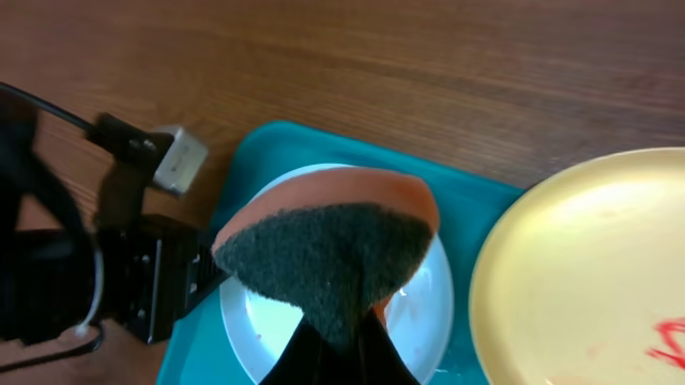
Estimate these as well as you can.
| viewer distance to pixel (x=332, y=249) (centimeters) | 7.3 |
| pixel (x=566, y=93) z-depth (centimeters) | 23.1 |
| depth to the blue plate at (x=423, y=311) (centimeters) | 24.4 |
